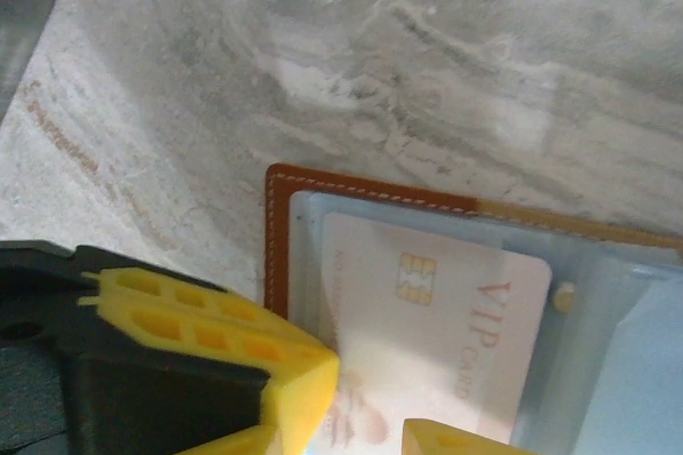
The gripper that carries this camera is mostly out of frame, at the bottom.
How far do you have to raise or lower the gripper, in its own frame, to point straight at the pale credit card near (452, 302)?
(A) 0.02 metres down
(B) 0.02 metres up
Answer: B
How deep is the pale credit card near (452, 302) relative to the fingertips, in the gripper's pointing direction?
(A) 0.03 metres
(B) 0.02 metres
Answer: B
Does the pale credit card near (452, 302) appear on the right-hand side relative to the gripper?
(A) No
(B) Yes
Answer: B
